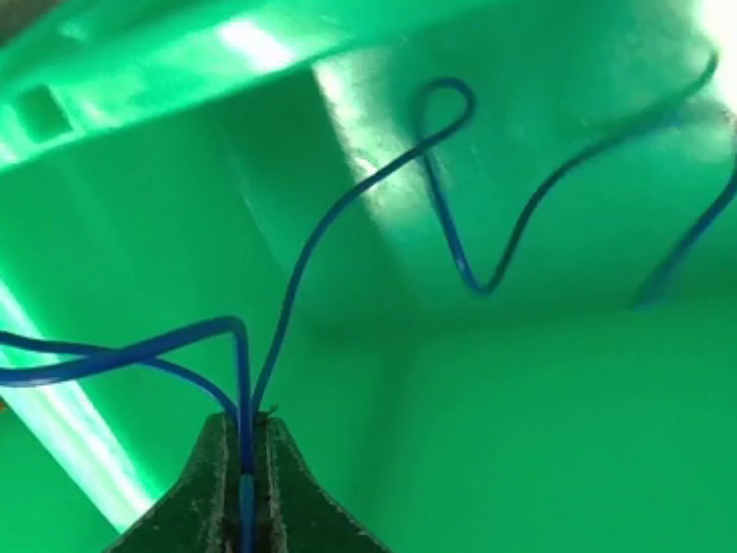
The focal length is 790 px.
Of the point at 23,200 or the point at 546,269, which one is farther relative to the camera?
the point at 546,269

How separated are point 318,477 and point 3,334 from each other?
0.081m

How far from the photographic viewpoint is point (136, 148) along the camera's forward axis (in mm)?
150

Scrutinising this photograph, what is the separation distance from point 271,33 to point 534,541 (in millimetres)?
103

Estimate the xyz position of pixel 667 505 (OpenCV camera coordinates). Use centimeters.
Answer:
(5.2, 4.0, 14.3)

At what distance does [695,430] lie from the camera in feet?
0.507

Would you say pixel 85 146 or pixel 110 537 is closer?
pixel 85 146

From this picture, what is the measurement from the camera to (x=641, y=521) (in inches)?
5.59

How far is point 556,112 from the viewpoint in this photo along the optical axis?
0.169 meters

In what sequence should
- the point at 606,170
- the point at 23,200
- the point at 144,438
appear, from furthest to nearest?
the point at 606,170, the point at 144,438, the point at 23,200

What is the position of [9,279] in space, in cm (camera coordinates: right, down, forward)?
(-5.7, 0.0, 11.9)

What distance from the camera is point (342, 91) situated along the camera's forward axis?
173 mm

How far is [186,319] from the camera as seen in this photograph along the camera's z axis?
16.0cm

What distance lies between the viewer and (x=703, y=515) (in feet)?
0.456

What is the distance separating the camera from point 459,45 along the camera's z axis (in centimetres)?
16.4

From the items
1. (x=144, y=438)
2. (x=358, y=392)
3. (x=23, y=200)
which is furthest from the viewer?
(x=358, y=392)

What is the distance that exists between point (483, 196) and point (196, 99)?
10.0 centimetres

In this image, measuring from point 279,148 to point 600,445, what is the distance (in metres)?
0.093

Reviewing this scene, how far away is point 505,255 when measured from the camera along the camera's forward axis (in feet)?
0.623

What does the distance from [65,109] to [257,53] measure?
28 mm

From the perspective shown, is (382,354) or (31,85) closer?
(31,85)

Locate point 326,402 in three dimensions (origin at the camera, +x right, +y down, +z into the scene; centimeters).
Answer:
(-1.1, 3.2, 19.6)

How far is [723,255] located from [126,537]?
14.2 centimetres
